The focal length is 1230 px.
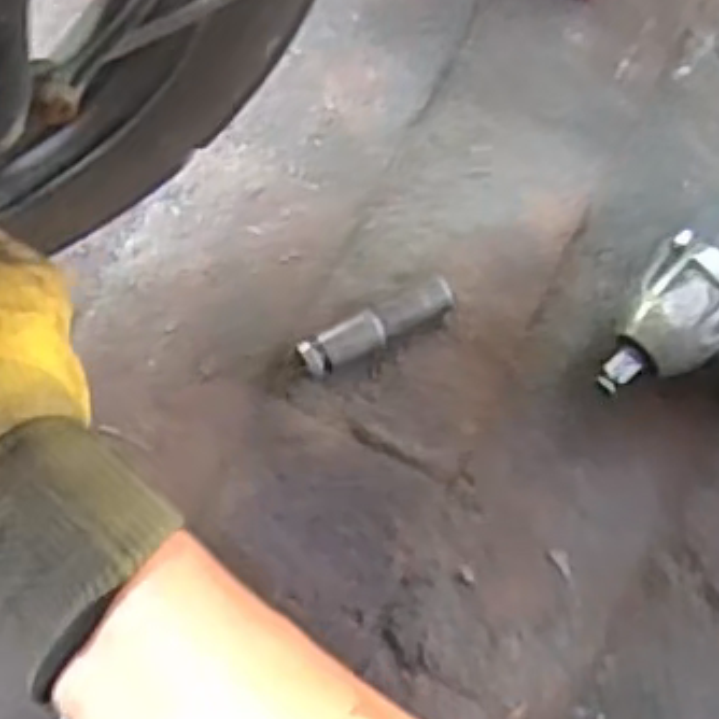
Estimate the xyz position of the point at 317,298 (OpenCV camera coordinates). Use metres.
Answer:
(-0.021, -0.030, 0.615)

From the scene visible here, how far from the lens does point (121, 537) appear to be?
33.8 cm

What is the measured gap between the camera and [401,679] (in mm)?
587

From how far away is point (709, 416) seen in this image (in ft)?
2.042

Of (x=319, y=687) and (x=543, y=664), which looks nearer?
(x=319, y=687)

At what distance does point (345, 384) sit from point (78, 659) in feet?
0.962

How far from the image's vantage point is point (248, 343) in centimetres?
60.9

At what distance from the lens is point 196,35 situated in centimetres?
44.2

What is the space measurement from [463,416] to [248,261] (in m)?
0.132

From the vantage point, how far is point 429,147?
0.644 meters

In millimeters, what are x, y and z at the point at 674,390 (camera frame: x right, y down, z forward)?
(157, 16, 617)

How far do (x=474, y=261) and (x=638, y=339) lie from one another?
0.298 ft

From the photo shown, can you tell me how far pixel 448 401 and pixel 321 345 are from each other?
7.1 cm

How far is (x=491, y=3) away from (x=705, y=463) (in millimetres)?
265

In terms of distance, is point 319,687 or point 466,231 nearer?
point 319,687

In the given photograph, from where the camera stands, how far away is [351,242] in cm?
62.7

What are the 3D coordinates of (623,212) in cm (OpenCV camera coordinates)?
(13.8, -7.7, 65.2)

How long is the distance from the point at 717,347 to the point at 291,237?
0.213m

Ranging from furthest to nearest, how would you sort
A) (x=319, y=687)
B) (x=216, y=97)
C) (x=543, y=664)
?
(x=543, y=664) > (x=216, y=97) > (x=319, y=687)

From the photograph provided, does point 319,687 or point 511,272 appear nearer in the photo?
point 319,687

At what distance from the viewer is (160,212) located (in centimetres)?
62.0

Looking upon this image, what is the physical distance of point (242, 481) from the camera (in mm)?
602

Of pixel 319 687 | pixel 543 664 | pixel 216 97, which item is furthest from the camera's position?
pixel 543 664
